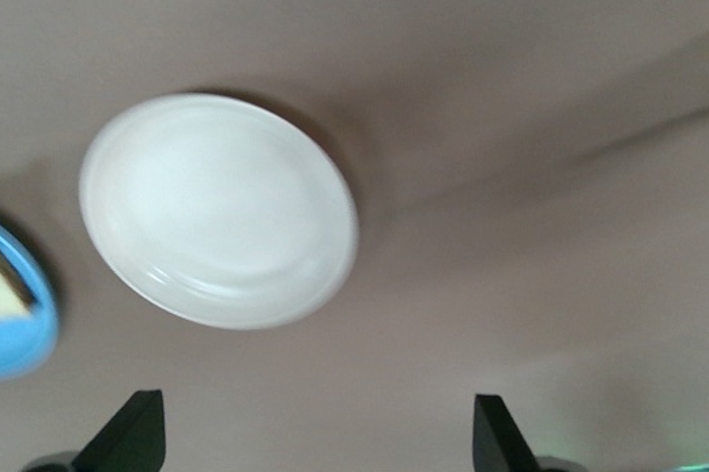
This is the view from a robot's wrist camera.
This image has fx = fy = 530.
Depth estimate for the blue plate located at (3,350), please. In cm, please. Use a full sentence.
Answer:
The range from the camera to the blue plate located at (3,350) is 48.1 cm.
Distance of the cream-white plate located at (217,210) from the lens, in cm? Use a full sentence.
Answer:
In this image, the depth of the cream-white plate located at (217,210) is roughly 40.6 cm.
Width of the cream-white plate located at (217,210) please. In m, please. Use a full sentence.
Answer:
From the image, the width of the cream-white plate located at (217,210) is estimated at 0.207 m.
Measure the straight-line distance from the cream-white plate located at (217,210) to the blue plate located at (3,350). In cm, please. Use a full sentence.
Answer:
Taking depth into account, the cream-white plate located at (217,210) and the blue plate located at (3,350) are 26.5 cm apart.
